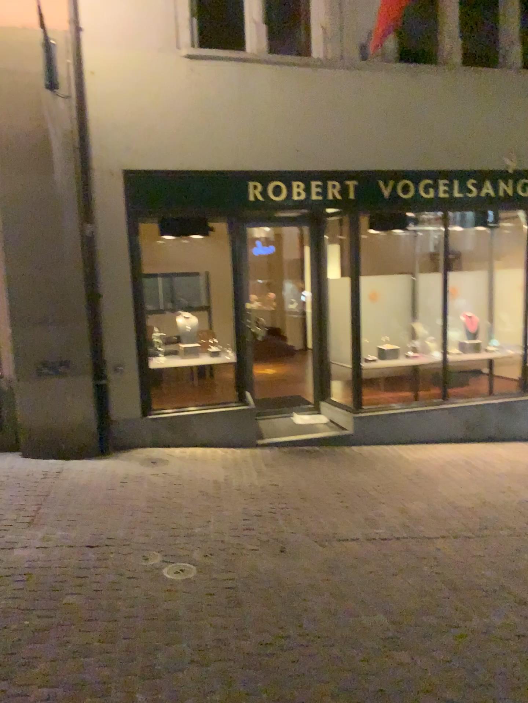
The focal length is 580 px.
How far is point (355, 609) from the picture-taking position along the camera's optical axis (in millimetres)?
3090

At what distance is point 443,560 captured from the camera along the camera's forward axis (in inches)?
147

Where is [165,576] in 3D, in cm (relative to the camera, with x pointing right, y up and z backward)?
(-56, -134, -335)

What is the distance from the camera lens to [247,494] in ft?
15.7

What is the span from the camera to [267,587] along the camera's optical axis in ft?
10.8

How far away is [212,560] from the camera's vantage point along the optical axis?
3.60 m

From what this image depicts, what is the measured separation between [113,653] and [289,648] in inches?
31.4

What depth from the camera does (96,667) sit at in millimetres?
2496

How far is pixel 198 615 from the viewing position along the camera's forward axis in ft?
9.71

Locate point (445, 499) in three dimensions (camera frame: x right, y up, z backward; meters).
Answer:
(1.51, -1.29, -4.82)

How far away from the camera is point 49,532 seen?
3.86 m

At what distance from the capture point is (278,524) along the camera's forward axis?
4.21 metres

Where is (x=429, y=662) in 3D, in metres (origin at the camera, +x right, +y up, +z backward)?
(0.76, -1.45, -2.67)

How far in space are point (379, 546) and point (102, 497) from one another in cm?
213
